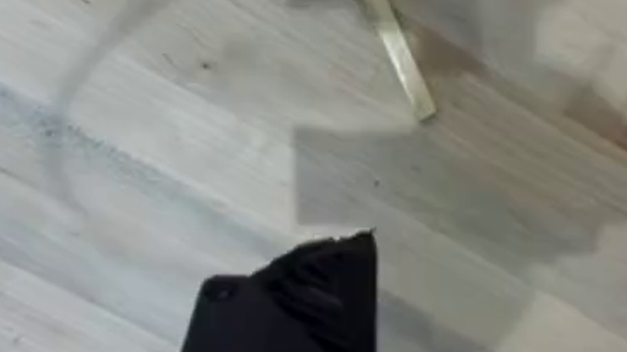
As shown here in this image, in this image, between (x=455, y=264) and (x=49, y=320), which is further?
(x=49, y=320)

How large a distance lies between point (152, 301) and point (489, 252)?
196 mm

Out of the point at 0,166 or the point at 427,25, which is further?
the point at 0,166

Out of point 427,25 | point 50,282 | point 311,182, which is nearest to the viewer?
point 427,25

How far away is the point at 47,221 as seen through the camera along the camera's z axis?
1.202 ft

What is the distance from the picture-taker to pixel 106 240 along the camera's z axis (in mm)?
366

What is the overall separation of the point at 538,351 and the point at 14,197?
31.1 cm

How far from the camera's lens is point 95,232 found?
14.39 inches

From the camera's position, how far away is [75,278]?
373mm

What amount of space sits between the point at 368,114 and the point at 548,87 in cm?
9.7

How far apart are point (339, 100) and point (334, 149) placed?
0.03 m

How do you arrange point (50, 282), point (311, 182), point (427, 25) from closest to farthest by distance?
point (427, 25) < point (311, 182) < point (50, 282)

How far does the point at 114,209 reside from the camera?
0.36 metres

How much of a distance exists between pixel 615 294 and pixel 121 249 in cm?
28.5

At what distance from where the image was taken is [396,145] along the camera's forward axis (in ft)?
1.12

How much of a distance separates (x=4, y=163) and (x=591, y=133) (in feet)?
1.05

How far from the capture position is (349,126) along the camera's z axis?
1.118 feet

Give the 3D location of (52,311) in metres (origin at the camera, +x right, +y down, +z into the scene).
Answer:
(-0.150, 0.079, 0.378)

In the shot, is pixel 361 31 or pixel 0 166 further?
pixel 0 166

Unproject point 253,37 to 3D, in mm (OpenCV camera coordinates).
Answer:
(-30, -72, 335)

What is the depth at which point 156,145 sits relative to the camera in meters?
0.35

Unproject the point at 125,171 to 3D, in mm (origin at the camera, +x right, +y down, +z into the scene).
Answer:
(-102, -2, 357)

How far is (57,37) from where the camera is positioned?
1.129 ft
